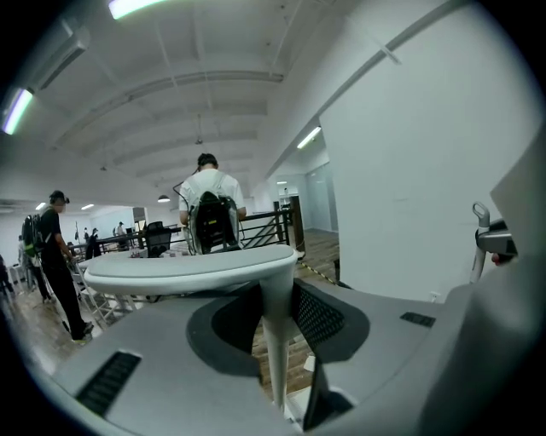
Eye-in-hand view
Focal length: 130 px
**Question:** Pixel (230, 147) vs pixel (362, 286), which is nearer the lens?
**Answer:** pixel (362, 286)

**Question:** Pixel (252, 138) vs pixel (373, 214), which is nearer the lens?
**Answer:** pixel (373, 214)

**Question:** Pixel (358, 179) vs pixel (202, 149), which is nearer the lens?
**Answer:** pixel (358, 179)

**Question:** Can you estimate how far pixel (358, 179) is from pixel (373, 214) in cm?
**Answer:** 33.7

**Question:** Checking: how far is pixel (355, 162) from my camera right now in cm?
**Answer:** 101.2

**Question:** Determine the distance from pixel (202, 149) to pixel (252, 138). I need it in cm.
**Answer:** 170.7

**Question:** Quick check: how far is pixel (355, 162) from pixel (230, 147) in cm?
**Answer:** 423.8

